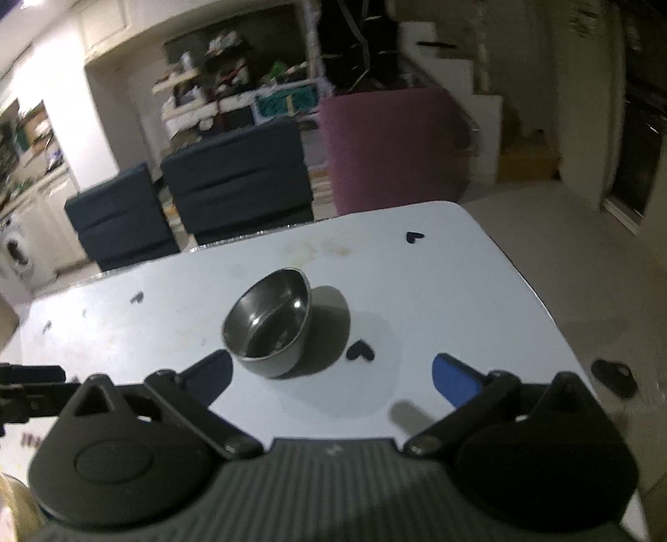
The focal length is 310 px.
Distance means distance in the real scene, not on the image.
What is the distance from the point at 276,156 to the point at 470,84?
5.006ft

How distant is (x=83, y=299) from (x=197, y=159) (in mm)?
447

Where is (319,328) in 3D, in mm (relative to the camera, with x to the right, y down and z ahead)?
(-14, 46, 322)

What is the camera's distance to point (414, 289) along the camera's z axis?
1.115 ft

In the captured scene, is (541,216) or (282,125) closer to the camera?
(282,125)

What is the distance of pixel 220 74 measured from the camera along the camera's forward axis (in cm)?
151.7

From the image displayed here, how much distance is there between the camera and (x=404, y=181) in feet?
5.522

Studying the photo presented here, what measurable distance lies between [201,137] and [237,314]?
72.99 inches

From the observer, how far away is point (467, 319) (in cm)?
29.6

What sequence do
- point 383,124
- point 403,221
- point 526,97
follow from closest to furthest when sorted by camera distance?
point 403,221
point 383,124
point 526,97

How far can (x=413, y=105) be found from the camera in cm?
142.9

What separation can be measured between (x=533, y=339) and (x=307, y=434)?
0.767 ft

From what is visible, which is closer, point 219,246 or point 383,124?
point 219,246

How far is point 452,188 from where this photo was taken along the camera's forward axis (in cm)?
177.7

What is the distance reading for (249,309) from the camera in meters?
0.316

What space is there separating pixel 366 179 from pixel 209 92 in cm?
114.4

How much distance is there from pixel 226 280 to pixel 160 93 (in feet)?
7.372

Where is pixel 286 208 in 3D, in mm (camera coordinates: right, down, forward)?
(-126, -209, 825)

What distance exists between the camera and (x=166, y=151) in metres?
2.019

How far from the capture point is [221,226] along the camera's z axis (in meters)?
0.830

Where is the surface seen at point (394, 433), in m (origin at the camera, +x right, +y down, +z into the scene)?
(0.050, 0.120, 0.228)

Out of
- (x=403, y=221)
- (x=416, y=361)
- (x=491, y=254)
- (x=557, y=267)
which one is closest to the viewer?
(x=416, y=361)

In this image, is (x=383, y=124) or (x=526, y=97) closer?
(x=383, y=124)
